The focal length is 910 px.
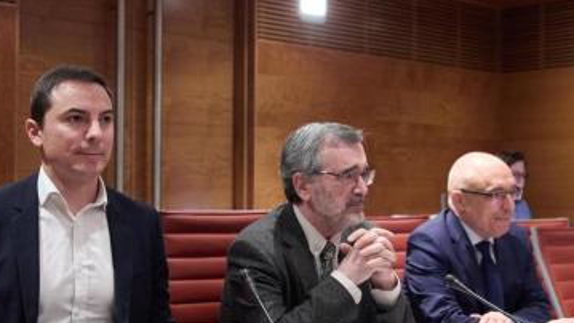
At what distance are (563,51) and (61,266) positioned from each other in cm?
739

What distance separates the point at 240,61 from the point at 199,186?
1.04 meters

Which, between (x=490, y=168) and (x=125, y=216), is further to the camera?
(x=490, y=168)

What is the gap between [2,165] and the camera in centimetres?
593

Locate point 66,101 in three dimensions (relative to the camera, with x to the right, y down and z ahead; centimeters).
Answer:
(-51, -14, 211)

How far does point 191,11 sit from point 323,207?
4.82 m

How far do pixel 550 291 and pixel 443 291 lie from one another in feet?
2.64

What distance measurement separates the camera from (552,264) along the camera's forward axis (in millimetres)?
3516

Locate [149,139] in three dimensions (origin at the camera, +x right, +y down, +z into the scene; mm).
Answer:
(-1003, -157, 6703)

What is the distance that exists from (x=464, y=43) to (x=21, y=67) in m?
4.47

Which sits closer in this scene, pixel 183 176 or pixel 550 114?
pixel 183 176

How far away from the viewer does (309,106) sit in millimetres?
7526

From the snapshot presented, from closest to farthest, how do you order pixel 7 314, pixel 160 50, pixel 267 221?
1. pixel 7 314
2. pixel 267 221
3. pixel 160 50

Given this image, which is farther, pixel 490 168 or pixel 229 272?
pixel 490 168

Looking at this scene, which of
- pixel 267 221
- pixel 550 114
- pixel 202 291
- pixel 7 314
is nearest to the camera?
pixel 7 314

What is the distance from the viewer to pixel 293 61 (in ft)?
24.3

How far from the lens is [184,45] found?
22.6 feet

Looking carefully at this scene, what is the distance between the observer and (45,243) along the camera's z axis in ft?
6.94

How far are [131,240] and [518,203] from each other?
4473 millimetres

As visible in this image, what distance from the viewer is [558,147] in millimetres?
8633

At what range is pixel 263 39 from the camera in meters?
7.22

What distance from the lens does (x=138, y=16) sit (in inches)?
264

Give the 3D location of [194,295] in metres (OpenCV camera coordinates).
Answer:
(-0.29, 0.42, 2.87)
